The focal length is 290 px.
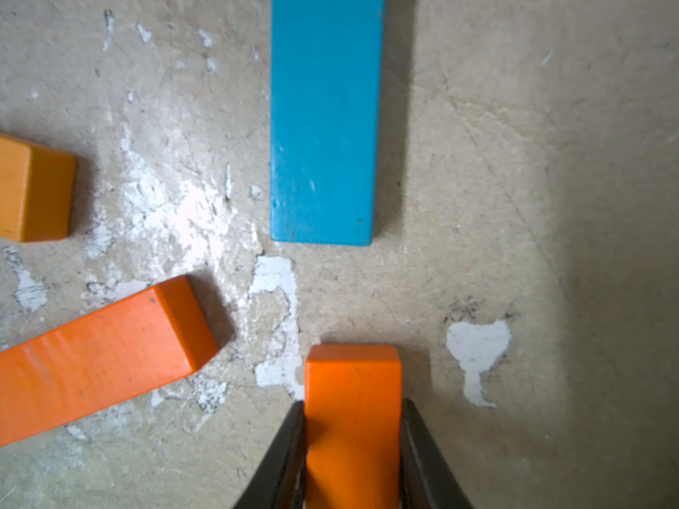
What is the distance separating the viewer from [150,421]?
0.113 metres

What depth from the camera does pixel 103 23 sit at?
93 millimetres

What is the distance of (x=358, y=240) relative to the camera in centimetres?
7.9

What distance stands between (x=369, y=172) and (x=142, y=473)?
0.458ft

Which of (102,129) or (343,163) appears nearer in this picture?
(343,163)

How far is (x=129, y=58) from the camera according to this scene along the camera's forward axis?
3.70 inches

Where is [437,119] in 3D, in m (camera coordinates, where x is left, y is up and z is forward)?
(-0.030, 0.039, 0.087)

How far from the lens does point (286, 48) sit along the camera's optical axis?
0.074m

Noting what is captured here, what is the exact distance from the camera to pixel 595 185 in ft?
0.278

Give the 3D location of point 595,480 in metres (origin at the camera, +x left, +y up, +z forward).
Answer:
(-0.091, -0.075, 0.098)

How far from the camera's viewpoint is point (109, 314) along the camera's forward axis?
91 mm

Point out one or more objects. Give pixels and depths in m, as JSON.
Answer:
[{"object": "held orange block", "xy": [352, 374], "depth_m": 0.084}]

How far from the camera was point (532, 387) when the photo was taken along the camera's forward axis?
9.6 centimetres

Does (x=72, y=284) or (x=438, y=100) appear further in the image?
(x=72, y=284)

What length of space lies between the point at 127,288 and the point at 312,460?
3.33 inches

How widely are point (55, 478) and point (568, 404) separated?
20.0cm

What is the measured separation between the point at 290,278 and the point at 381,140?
0.052 m
